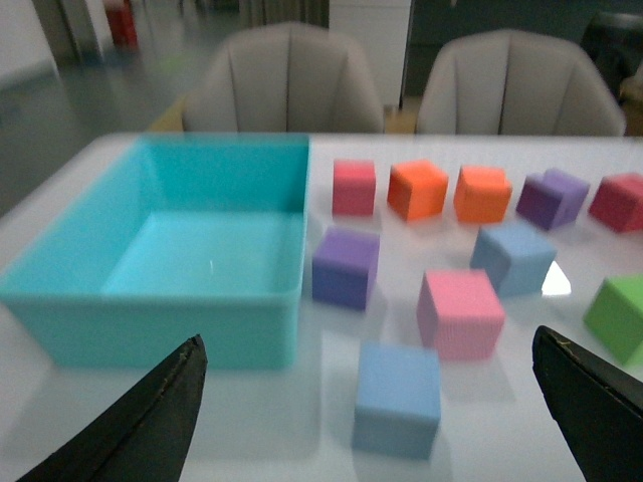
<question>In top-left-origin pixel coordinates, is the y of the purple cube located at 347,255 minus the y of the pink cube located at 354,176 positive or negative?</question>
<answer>positive</answer>
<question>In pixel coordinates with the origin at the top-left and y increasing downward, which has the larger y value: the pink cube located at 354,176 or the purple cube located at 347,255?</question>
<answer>the purple cube</answer>
